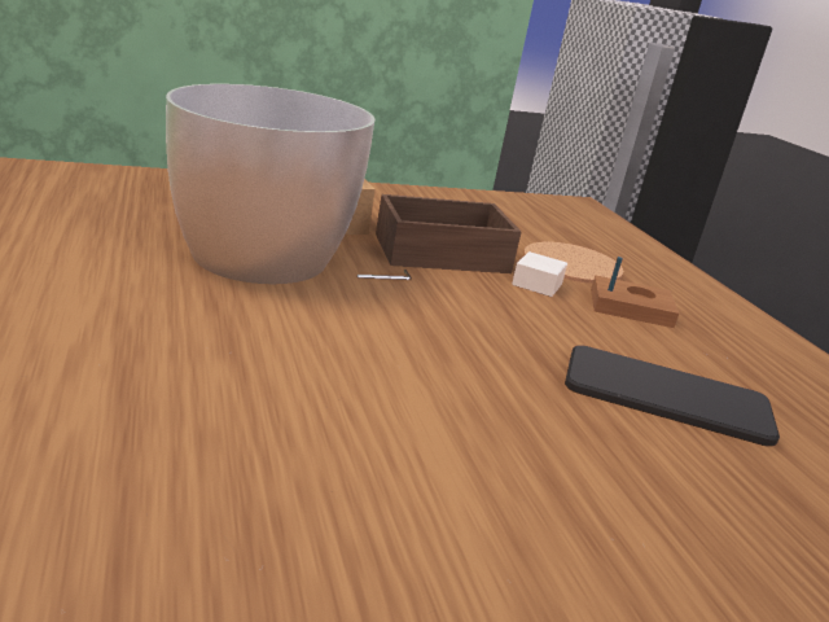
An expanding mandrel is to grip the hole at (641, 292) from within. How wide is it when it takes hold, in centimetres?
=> 2.7
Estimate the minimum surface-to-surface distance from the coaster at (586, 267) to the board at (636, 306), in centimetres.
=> 1.6
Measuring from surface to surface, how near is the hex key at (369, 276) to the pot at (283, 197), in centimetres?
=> 2.8
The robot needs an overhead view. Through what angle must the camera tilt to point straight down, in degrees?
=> 65
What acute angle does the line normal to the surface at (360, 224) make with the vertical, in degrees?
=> 90
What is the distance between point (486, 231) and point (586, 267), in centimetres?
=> 13.1
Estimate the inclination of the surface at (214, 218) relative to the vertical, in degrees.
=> 12
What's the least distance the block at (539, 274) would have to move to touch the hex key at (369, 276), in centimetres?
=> 9.9
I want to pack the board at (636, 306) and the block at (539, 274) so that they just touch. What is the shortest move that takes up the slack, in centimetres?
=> 2.8
